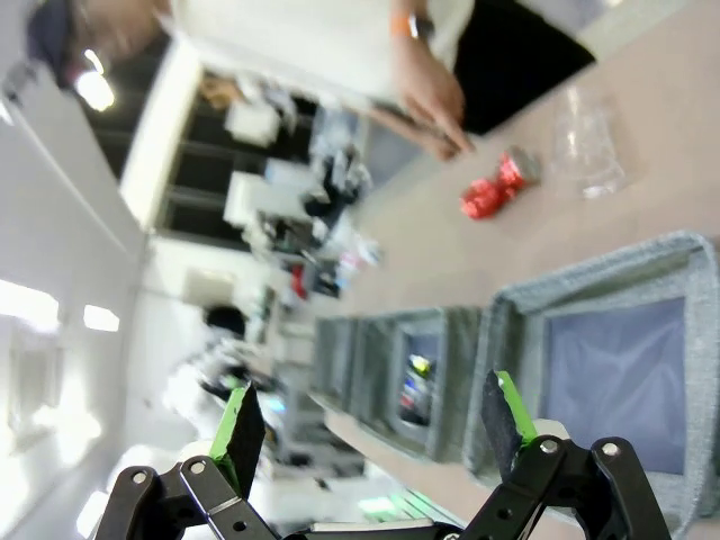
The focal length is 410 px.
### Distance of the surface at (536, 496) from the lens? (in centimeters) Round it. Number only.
7

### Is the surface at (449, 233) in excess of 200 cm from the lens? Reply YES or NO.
NO

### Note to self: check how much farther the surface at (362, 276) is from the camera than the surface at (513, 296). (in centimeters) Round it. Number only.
64

